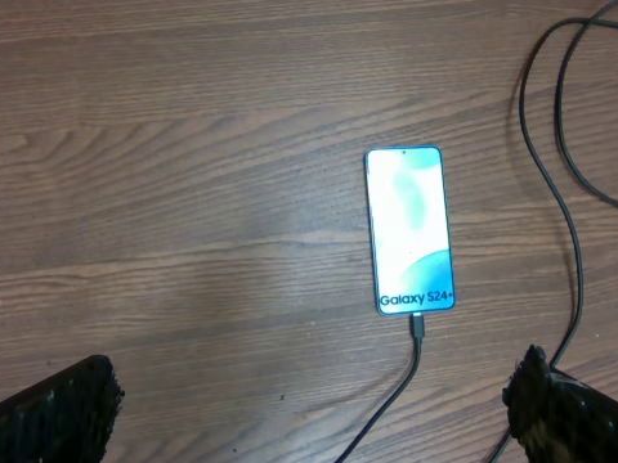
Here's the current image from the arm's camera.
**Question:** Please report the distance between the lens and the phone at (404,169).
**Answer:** 40.2 cm

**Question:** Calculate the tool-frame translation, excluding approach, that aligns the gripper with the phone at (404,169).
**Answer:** Right 8.0 cm / down 5.0 cm

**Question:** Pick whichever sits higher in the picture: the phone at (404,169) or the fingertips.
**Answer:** The phone at (404,169)

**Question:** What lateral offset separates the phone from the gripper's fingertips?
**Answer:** Right 8.0 cm

